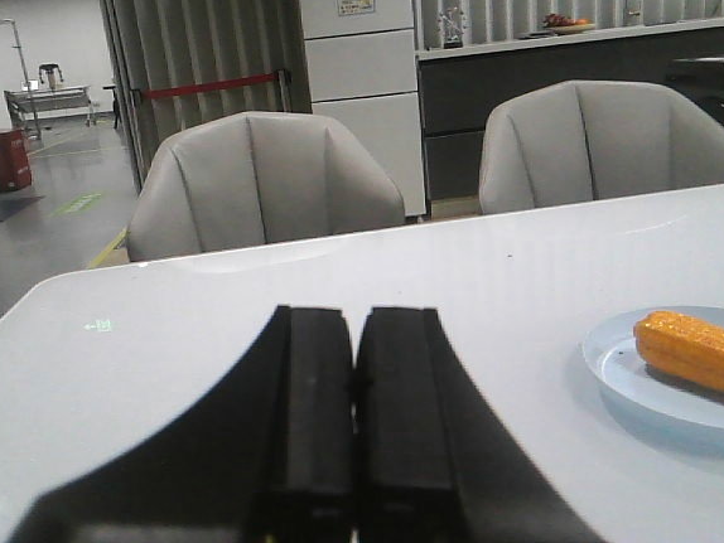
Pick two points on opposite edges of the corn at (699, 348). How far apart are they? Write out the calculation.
Physical size: about 4.6 cm
Opposite edges: (689, 379), (709, 322)
Size in pixels = sqrt((709 - 689)^2 + (379 - 322)^2) = 60 px
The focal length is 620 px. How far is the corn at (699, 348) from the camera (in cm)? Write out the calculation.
Depth = focal length * physical size / size in pixels = 620 * 4.6 / 60 = 47.5 cm
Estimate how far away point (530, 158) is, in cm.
110.6
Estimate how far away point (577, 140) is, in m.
1.136
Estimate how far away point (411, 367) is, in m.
0.097
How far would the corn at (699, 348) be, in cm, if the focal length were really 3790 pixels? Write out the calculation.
Depth = focal length * physical size / size in pixels = 3790 * 4.6 / 60 = 290.6 cm
